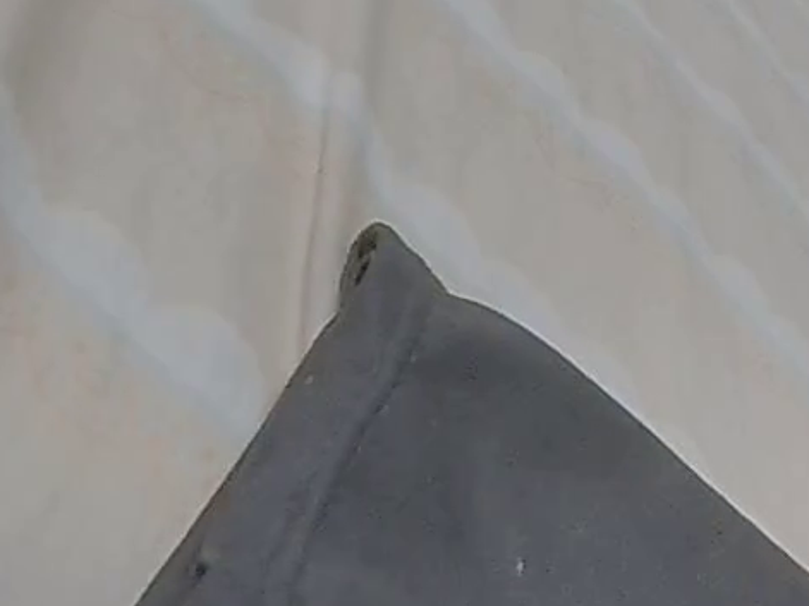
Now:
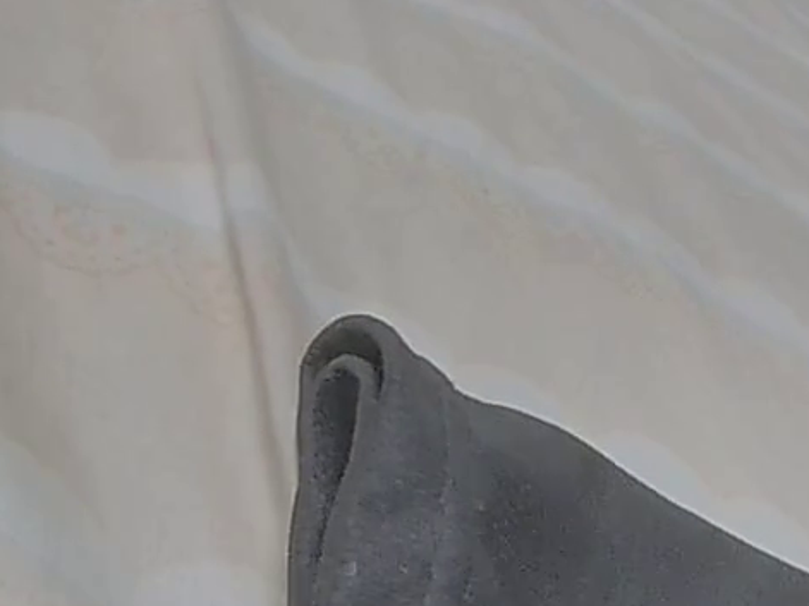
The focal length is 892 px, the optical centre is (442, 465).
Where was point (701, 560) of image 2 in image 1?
[610, 441]
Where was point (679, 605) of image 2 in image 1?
[582, 464]
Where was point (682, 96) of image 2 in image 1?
[749, 97]
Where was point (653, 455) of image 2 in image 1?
[607, 364]
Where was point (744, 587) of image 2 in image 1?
[635, 472]
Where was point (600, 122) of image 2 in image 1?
[667, 98]
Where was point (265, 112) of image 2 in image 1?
[398, 15]
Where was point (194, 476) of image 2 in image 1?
[276, 268]
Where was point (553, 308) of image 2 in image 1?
[571, 233]
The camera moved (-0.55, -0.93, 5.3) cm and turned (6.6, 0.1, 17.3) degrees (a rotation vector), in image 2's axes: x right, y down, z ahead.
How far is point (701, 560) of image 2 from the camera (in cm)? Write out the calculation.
Same point in image 1: (610, 441)
Lens distortion: small
Without the rotation = (610, 441) rotated by (-6.6, -0.1, -17.3) degrees = (609, 494)
Parallax in x = 609 - 701 = -92 px
Pixels from centre = 609 - 442 = 167 px
Depth = (focal length * move right - pixels from centre * move ahead) / parallax = (892 * (-0.55) - 167 * 5.3) / (-92) = (-490.6 - 885.1) / (-92) = -1375.7 / (-92) = 15.0 cm
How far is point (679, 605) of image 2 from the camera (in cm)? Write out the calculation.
Same point in image 1: (582, 464)
Lens distortion: small
Without the rotation = (582, 464) rotated by (-6.6, -0.1, -17.3) degrees = (590, 524)
Parallax in x = 590 - 679 = -89 px
Pixels from centre = 590 - 442 = 148 px
Depth = (focal length * move right - pixels from centre * move ahead) / parallax = (892 * (-0.55) - 148 * 5.3) / (-89) = (-490.6 - 784.4) / (-89) = -1275 / (-89) = 14.3 cm
